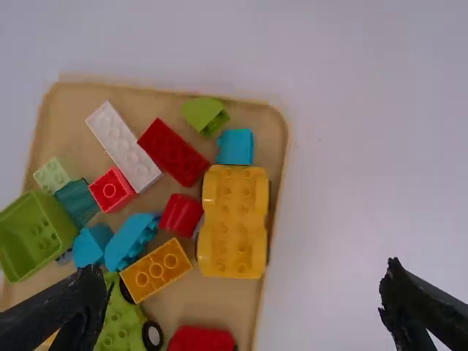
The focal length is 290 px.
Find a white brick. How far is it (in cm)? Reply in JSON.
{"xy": [123, 146], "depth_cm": 28.9}
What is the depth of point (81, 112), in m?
0.315
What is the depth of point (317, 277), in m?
0.265
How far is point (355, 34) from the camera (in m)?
0.282
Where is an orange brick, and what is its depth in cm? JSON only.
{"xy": [156, 269], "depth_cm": 26.2}
